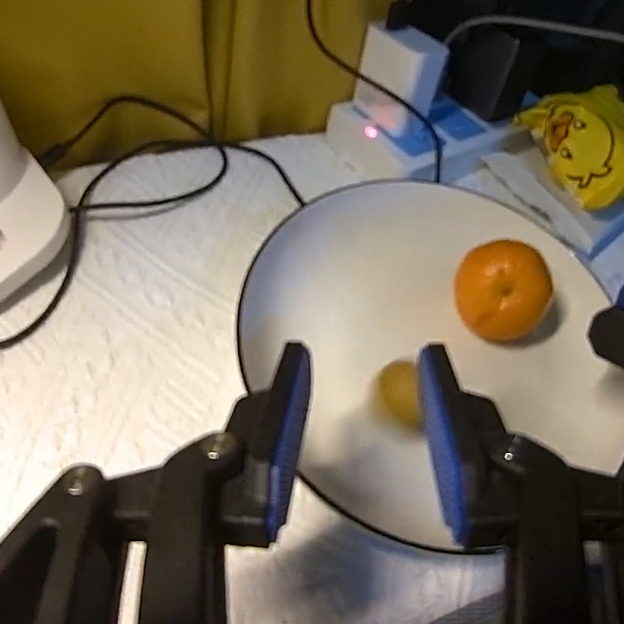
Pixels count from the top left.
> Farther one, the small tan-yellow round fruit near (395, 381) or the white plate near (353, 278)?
The white plate.
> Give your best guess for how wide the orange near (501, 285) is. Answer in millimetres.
About 41 mm.
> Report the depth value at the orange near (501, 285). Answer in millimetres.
About 181 mm.
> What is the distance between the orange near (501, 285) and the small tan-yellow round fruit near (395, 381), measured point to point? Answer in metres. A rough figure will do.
About 0.06 m.
